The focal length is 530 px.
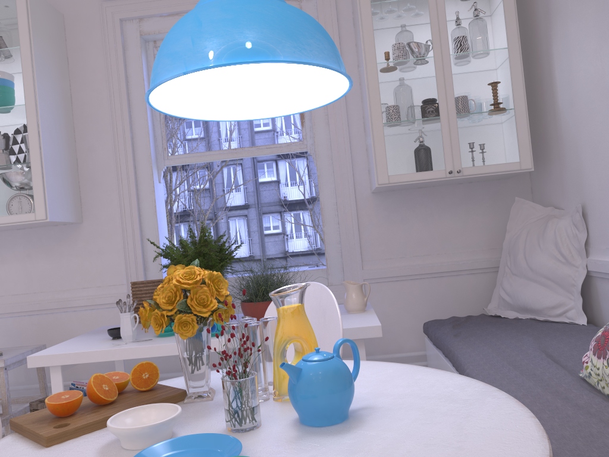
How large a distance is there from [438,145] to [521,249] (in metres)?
0.71

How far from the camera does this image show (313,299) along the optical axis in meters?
1.92

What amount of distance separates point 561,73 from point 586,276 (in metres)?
1.00

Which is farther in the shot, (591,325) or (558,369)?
(591,325)

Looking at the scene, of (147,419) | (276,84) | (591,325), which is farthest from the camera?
(591,325)

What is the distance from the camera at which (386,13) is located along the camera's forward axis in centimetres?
280

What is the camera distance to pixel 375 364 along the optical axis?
4.92 feet

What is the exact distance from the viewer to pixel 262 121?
3376mm

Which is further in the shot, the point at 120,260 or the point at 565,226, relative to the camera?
the point at 120,260

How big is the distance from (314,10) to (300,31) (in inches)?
85.6

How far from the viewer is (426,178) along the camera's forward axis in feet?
9.10

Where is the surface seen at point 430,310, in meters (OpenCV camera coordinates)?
(0.75, 0.49, 3.16)

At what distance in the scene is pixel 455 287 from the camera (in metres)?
3.15

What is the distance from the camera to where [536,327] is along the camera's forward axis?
2464 millimetres

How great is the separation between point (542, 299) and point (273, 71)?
5.82ft

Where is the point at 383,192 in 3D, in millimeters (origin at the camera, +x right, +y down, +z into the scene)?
(479, -217, 3180)

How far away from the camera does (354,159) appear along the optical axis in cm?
319

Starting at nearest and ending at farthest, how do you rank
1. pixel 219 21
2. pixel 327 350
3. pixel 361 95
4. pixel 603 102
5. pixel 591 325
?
pixel 219 21, pixel 327 350, pixel 603 102, pixel 591 325, pixel 361 95

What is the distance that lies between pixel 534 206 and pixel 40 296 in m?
2.99

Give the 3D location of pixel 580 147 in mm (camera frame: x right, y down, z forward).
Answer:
(1297, -379, 2482)

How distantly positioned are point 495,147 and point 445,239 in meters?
0.65

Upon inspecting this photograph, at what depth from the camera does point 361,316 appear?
2.42 meters

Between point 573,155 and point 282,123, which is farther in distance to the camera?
point 282,123
